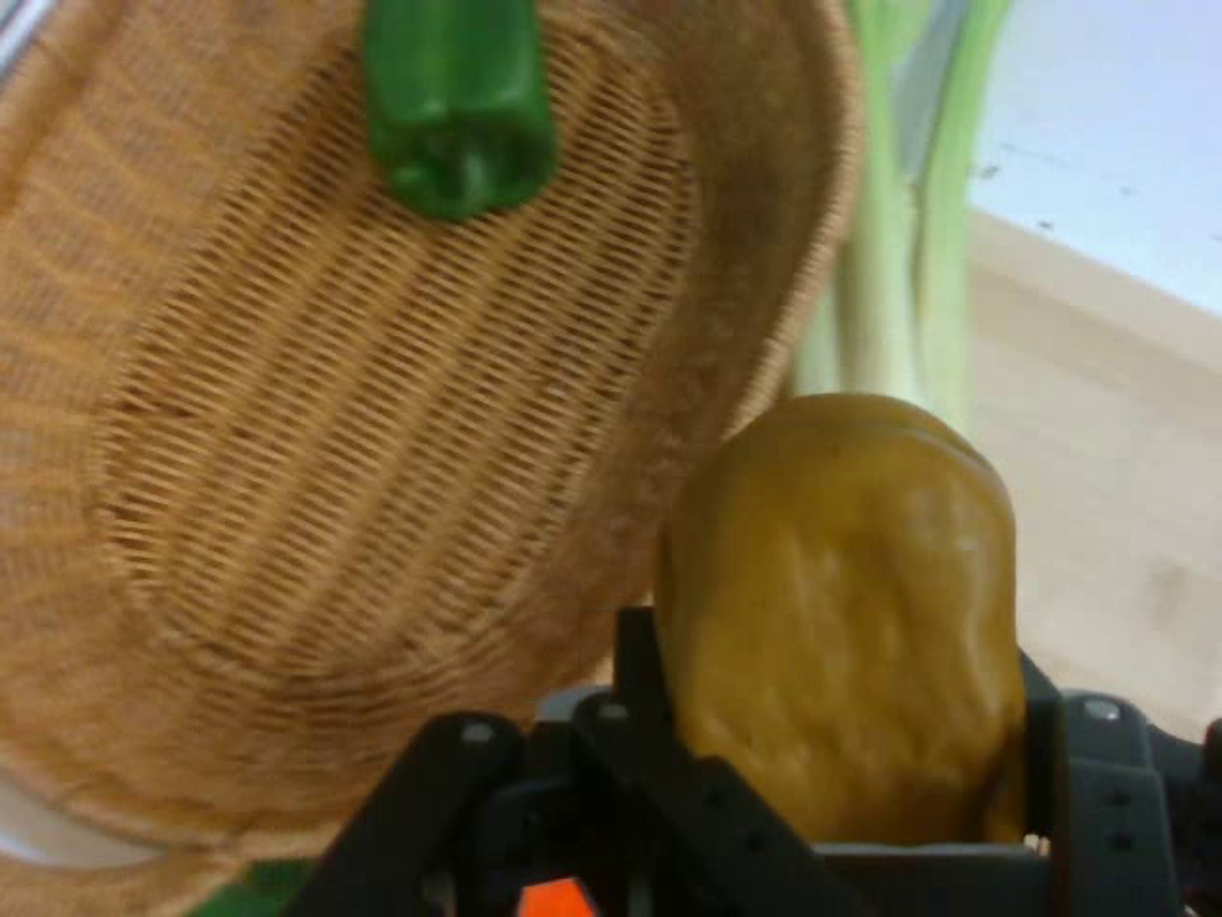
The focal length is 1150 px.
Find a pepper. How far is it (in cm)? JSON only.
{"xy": [457, 94], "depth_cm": 36.8}
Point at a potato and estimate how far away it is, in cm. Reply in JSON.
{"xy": [841, 612], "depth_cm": 13.8}
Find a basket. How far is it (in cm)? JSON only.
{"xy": [380, 478], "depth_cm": 40.8}
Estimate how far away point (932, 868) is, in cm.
11.0
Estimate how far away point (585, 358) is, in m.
0.418
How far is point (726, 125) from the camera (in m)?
0.429
